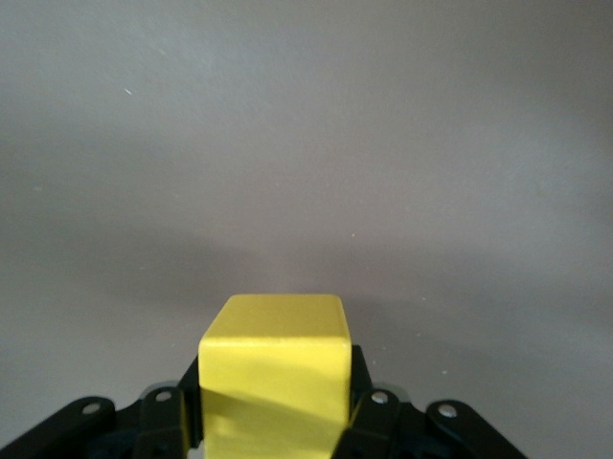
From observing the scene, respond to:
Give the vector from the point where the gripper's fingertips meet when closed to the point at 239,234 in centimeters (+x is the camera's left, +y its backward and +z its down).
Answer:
(3.7, -9.1, -5.7)

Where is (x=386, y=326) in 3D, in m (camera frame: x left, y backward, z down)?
(-0.055, -0.261, 0.067)

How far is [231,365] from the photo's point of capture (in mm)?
123

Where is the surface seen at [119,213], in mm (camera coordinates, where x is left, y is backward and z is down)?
(132, -257, -12)

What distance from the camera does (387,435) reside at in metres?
0.10

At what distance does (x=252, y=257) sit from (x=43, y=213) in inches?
5.99

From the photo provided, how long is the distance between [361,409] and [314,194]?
158 mm

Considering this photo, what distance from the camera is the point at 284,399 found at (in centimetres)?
12.4

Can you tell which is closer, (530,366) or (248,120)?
(248,120)

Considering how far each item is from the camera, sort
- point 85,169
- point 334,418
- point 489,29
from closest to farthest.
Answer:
point 334,418 → point 489,29 → point 85,169

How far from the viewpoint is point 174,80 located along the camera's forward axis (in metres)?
0.24

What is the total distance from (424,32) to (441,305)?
17.7 cm

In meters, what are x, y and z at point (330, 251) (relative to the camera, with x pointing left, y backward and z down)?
(-0.015, -0.253, 0.014)

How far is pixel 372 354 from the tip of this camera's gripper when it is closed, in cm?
12.0

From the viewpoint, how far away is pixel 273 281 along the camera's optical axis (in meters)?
0.26

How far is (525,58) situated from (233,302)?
8.77 inches

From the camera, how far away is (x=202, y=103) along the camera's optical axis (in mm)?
240

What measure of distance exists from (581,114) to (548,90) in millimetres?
26

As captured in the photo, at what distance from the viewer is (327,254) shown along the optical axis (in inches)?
9.99

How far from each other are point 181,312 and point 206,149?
118 millimetres

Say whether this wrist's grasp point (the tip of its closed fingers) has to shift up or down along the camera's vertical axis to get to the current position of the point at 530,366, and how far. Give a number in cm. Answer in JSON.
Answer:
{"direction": "down", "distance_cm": 3.7}

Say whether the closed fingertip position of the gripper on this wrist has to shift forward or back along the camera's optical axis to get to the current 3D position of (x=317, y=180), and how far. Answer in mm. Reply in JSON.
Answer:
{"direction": "forward", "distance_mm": 81}

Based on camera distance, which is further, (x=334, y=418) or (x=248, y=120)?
(x=248, y=120)

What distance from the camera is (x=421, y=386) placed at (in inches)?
10.55

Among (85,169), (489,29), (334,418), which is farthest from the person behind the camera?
(85,169)

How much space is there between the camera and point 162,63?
237 mm

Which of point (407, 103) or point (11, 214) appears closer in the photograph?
point (407, 103)
